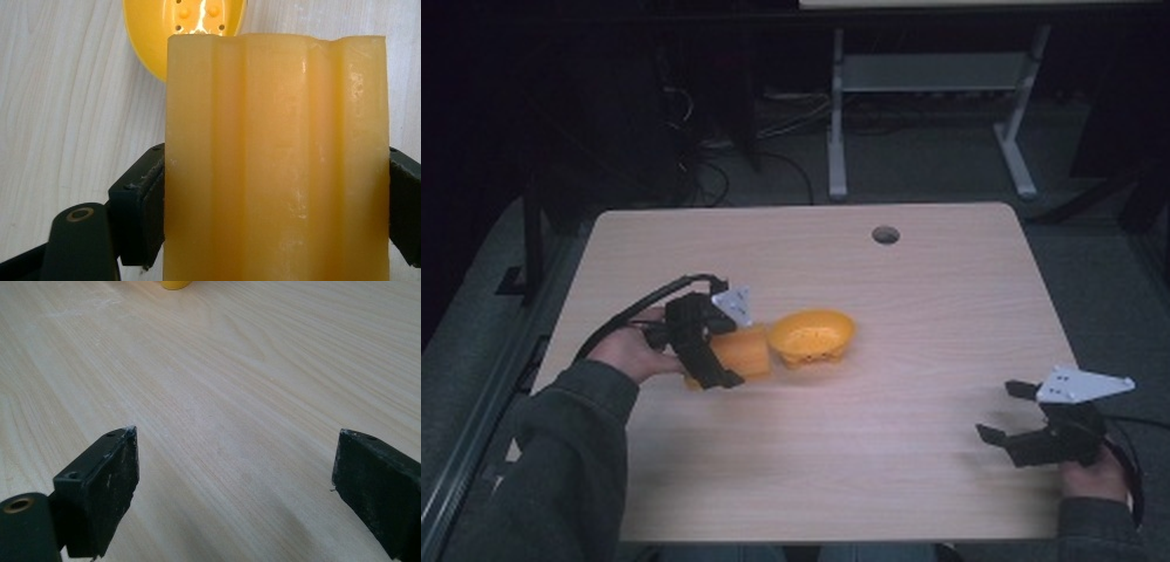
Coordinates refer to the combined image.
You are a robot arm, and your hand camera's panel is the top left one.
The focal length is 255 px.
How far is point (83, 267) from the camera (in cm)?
4.8
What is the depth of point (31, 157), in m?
0.211
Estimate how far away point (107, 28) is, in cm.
21.4
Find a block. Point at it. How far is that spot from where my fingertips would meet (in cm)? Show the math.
Where the fingertips would meet: pixel (269, 157), depth ≈ 11.4 cm
Block: pixel (275, 158), depth ≈ 7.4 cm
Ahead = object depth − fingertip depth = 7.4 − 11.4 = -4.0 cm
Right of the fingertips ≈ -0.2 cm
Down from the fingertips ≈ -0.2 cm
Total distance = √(ahead² + right² + down²) = √((-4.0)² + (-0.2)² + (-0.2)²) = 4.0 cm
